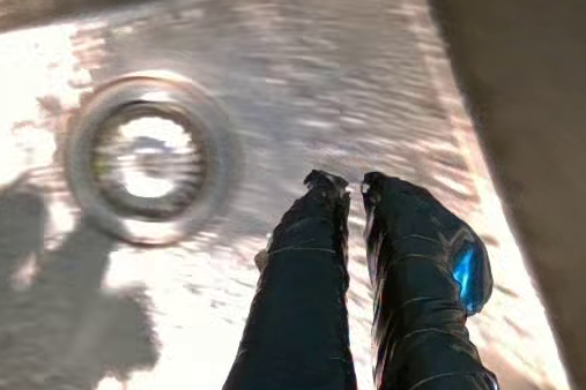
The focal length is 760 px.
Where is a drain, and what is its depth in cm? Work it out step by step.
Location: (150, 152)
Endpoints: (149, 74), (149, 244)
Apparent size = 244 − 74 = 170 px
Actual size ≈ 11.5 cm
Distance = focal length × actual size / apparent size = 760 × 11.5 / 170 = 51.4 cm
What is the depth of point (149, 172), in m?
0.502
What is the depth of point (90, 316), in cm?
48.2
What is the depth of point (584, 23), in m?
0.426
